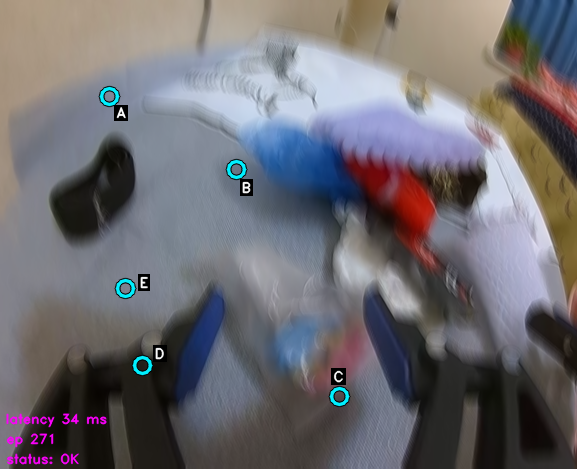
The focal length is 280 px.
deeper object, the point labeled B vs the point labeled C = the point labeled B
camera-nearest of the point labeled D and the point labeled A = the point labeled D
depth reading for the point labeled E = 0.12 m
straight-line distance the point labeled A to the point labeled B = 0.15 m
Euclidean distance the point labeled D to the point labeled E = 0.07 m
